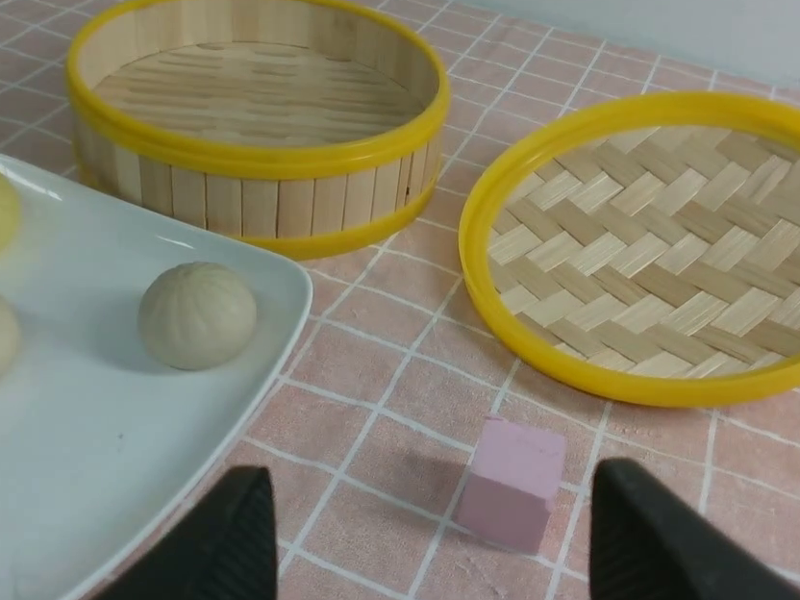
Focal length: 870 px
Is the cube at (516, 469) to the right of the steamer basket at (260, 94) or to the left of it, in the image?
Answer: right
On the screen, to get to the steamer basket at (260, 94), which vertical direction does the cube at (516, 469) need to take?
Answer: up
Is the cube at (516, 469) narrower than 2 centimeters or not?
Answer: No.
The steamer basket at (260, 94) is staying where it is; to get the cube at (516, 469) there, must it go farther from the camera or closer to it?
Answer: farther
